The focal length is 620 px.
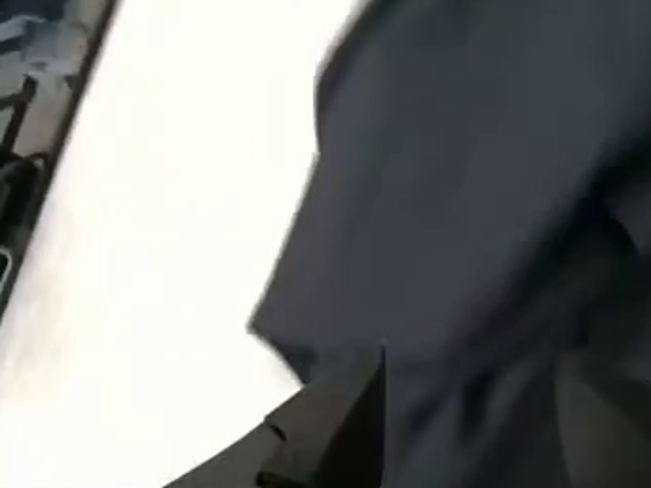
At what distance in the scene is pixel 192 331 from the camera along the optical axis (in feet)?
1.090

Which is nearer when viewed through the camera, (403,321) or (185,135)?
(403,321)

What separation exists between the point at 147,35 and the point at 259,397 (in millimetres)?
269

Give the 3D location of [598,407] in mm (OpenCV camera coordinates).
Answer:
(37, 22, 79)

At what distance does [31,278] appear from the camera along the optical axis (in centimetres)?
41.0

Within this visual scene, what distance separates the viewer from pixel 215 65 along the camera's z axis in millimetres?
394

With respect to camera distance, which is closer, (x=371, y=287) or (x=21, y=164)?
(x=371, y=287)

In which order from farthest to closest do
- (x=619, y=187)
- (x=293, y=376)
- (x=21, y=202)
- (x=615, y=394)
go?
(x=21, y=202) > (x=293, y=376) > (x=619, y=187) > (x=615, y=394)

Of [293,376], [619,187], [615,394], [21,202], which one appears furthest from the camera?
[21,202]

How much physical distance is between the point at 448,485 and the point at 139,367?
0.193 metres

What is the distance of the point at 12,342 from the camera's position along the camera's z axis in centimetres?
39.9

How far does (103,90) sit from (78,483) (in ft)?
0.829

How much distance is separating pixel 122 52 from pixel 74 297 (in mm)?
172

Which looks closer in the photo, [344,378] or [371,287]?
[344,378]

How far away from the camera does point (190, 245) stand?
35.3 centimetres

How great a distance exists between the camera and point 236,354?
314 millimetres

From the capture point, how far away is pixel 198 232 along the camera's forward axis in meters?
0.354

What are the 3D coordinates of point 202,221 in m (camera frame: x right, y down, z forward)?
(-0.067, -0.012, 0.355)

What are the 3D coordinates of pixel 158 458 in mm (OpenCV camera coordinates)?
(-82, 108, 316)

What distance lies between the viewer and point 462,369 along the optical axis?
0.222m

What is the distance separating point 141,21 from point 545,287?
0.349 m

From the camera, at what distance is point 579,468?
0.087 m

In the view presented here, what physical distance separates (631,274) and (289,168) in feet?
0.617
